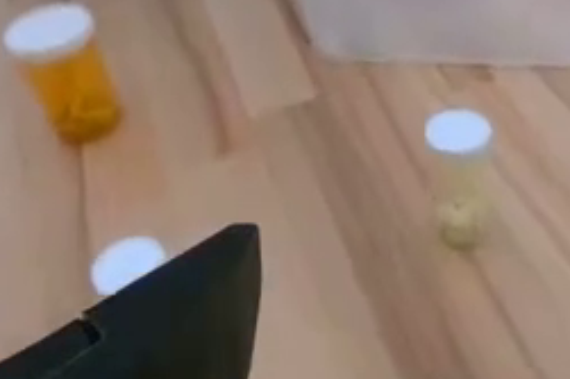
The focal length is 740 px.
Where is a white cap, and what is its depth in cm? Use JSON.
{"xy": [53, 30], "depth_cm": 38.1}
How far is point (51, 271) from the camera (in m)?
0.341
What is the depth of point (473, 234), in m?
0.331
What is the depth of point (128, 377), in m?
0.063
